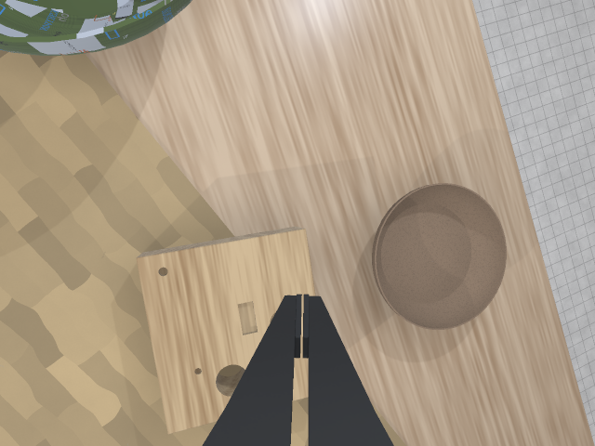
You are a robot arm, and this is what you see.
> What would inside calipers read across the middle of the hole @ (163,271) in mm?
5
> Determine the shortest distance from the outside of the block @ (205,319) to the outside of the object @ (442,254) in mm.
47
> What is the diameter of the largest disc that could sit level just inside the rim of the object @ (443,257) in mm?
106
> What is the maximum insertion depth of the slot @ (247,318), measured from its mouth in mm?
3
